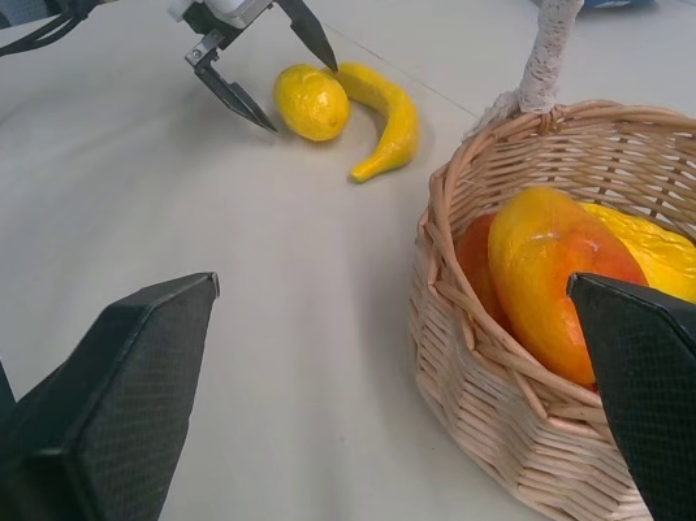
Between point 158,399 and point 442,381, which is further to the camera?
point 442,381

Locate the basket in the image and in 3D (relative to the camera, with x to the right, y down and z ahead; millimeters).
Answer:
(570, 416), at (74, 52, 169)

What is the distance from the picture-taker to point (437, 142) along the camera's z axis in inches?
16.37

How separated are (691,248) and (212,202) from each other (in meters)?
0.306

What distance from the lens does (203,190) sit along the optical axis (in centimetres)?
38.8

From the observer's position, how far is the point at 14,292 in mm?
333

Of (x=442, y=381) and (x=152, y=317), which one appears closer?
(x=152, y=317)

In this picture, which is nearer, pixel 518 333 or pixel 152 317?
pixel 152 317

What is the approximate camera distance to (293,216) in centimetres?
36.6

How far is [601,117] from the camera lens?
0.270 metres

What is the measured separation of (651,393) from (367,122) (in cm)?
38.6

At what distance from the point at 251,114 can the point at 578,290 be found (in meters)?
0.332

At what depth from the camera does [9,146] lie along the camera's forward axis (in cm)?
43.7

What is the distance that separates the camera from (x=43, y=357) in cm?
30.1

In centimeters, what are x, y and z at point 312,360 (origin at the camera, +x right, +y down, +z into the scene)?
(-1.9, 5.6, 29.0)

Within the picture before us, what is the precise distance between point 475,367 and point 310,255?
169 millimetres

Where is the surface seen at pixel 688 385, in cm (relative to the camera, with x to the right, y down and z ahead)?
(4.4, 1.6, 6.5)

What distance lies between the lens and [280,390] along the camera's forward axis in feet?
0.915
